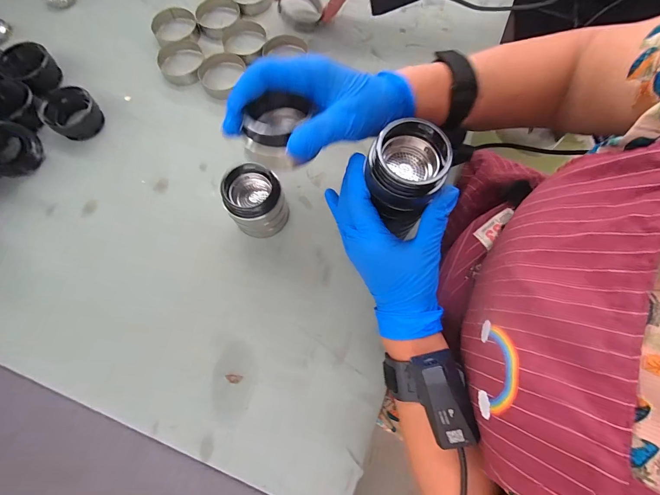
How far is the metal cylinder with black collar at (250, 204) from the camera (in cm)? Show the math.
Opposite edges: (254, 163), (254, 237)
True span ≈ 8.5 cm
Apparent span = 237 - 163 = 74 px
Focal length ≈ 320 px
Depth = focal length * true span / apparent span = 320 * 8.5 / 74 = 36.8 cm
